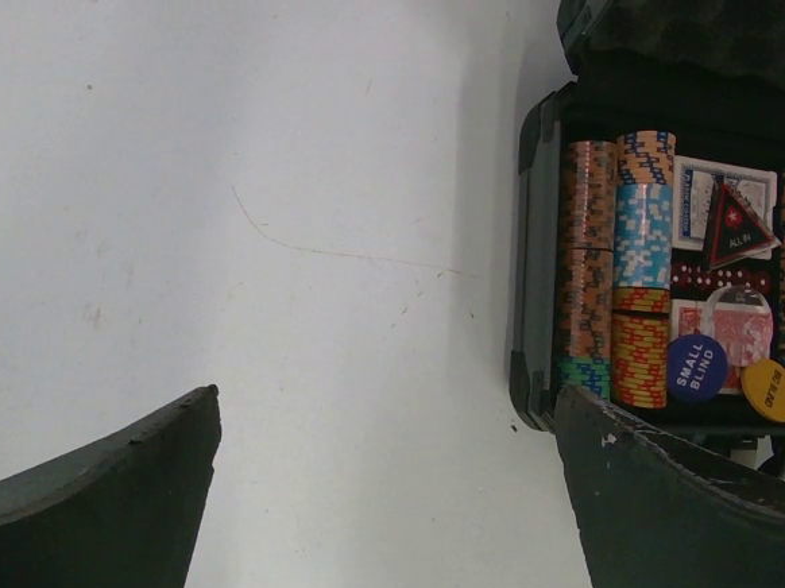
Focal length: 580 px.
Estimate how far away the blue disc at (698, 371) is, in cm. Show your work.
Physical size ≈ 4.6 cm
Edges: (698, 335), (698, 402)
Apparent size = 402 - 335 = 67 px
Distance from the camera = focal length · physical size / apparent size = 580 · 4.6 / 67 = 39.8 cm
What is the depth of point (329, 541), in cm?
35.5
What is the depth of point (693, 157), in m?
0.407
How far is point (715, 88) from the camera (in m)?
0.377
